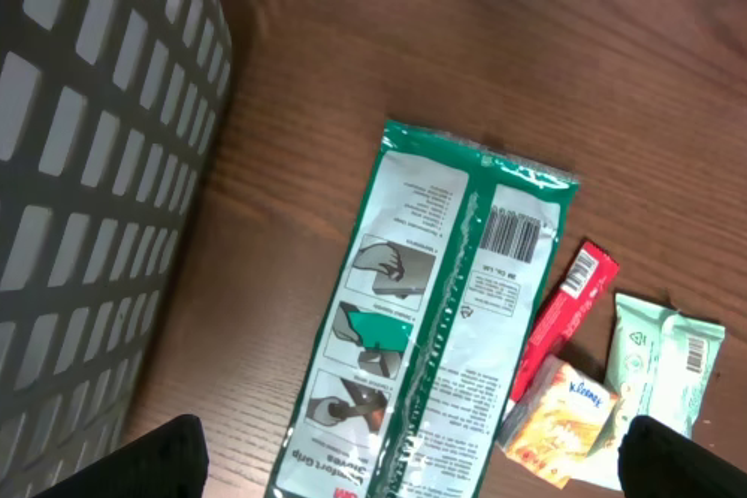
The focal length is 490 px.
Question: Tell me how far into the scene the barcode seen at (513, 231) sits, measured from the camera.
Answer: around 0.328 m

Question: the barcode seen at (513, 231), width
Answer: around 0.034 m

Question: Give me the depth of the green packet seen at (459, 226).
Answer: around 0.326 m

